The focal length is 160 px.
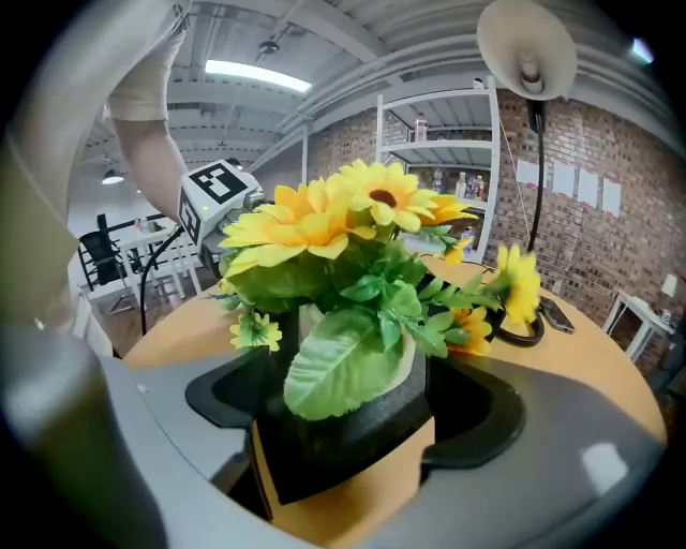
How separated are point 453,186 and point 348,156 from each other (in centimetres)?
166.4

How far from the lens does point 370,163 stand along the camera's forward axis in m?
2.034

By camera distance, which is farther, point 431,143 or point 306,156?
point 306,156

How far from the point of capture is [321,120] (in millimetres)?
2387

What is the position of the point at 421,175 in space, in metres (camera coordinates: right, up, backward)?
(0.854, 1.056, -1.586)

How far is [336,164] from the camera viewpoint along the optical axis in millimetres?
2478

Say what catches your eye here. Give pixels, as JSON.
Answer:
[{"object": "tray", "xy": [344, 435]}, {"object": "leafy pot", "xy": [353, 365]}]

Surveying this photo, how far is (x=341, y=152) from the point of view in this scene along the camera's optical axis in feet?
7.626

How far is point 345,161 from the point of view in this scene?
2.321m

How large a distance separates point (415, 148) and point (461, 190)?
495 millimetres

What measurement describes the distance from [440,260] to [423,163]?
1571 mm

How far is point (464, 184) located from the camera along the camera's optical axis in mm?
955

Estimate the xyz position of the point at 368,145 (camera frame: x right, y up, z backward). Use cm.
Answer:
(30.9, 175.6, -196.4)

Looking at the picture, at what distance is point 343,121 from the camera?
2102 millimetres

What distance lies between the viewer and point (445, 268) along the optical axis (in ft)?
1.544

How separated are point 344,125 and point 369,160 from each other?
86.0 cm

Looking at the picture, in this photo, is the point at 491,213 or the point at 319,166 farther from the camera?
the point at 319,166

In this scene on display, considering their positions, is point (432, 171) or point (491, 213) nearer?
point (491, 213)
